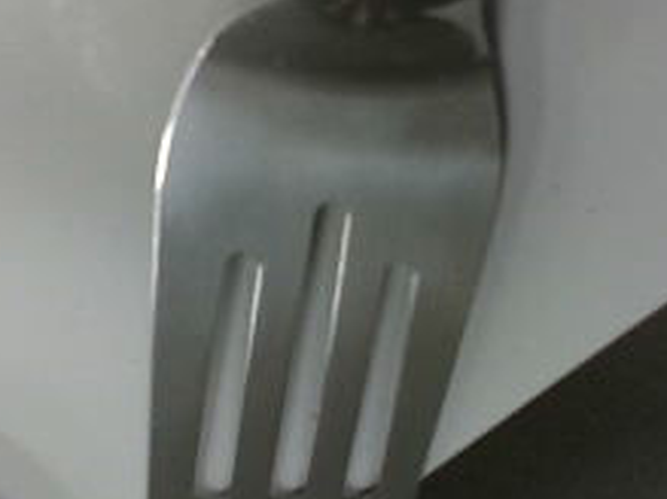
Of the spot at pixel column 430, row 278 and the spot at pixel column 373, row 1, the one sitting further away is the spot at pixel column 430, row 278.
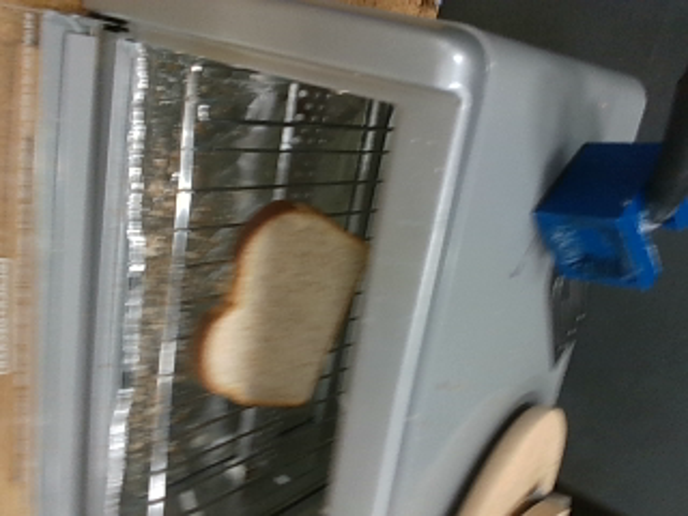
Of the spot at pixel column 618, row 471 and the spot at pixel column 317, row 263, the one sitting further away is the spot at pixel column 618, row 471.
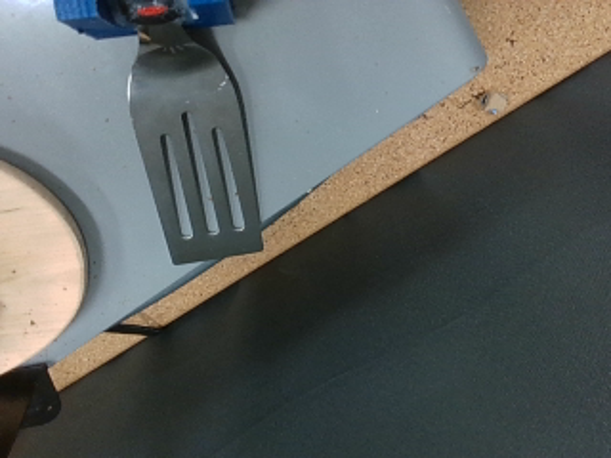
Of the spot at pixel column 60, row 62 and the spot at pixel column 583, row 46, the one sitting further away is the spot at pixel column 583, row 46.
